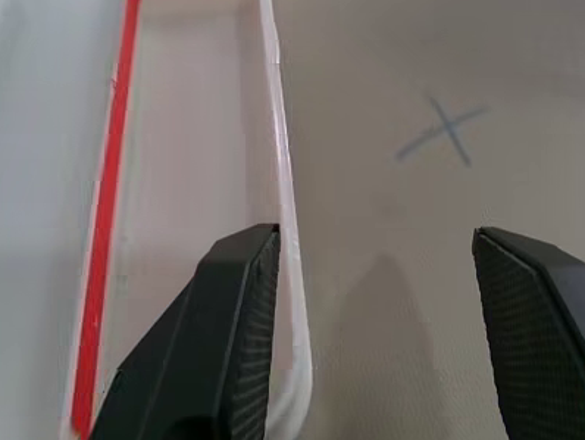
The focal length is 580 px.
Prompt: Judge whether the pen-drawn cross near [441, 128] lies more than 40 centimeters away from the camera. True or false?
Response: False.

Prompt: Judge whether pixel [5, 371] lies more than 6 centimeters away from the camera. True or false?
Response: True.

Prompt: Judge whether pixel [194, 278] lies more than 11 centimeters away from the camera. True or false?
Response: False.

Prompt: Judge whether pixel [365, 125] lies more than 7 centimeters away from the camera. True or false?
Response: True.

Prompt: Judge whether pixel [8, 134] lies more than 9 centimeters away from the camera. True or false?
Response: True.

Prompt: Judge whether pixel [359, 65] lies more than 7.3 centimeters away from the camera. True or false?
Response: True.

